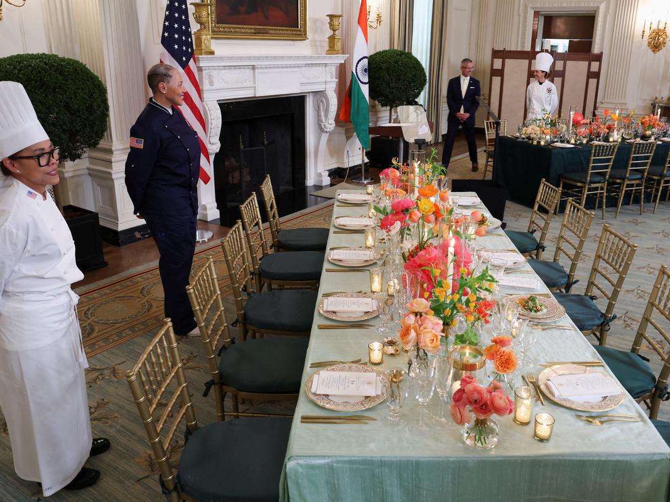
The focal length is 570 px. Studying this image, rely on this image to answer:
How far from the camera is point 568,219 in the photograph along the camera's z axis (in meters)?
3.81

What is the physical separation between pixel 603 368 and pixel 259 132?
5.68m

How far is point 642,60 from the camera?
1062cm

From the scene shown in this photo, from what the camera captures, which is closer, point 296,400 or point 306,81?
point 296,400

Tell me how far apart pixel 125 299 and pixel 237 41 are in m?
3.36

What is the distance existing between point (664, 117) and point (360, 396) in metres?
9.54

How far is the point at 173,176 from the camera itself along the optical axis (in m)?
3.53

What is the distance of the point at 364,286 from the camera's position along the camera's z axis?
2.78m

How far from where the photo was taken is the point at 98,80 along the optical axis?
4.61 m

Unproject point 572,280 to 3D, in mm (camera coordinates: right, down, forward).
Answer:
(1562, 192, 3735)

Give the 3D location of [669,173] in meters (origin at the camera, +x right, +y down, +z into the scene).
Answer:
(4.06, -0.94, 6.91)

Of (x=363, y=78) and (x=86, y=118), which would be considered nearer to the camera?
(x=86, y=118)

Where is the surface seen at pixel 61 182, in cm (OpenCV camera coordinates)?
(-268, -67, 552)

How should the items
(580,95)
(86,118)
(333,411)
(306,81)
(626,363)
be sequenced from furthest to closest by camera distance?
1. (580,95)
2. (306,81)
3. (86,118)
4. (626,363)
5. (333,411)

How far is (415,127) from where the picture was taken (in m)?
7.72

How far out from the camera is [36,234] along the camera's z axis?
207cm

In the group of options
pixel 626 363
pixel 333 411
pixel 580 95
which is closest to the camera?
pixel 333 411

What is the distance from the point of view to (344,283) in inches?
111

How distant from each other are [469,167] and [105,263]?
623 cm

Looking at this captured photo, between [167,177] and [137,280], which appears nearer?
[167,177]

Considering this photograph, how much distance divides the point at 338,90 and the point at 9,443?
6.63 meters

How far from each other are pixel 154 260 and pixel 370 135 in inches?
178

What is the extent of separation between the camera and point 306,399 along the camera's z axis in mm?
1900
